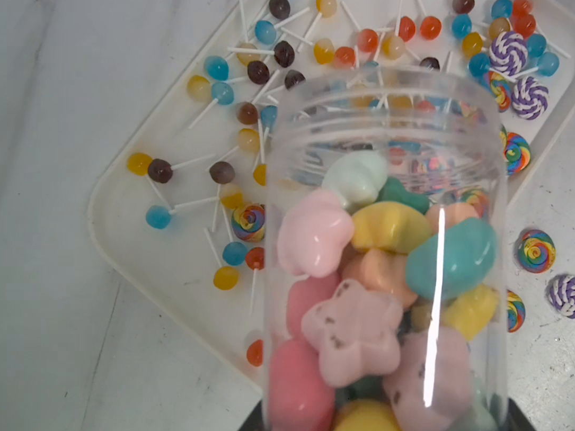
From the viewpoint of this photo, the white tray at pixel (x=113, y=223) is 0.270 m away.
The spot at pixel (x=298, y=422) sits 0.067 m from the camera.
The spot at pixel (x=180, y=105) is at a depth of 0.266 m.
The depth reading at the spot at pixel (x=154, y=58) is 0.279 m.
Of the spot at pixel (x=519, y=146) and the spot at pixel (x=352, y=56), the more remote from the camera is the spot at pixel (x=352, y=56).
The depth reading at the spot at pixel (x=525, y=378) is 0.198 m.
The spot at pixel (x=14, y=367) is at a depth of 0.279 m.
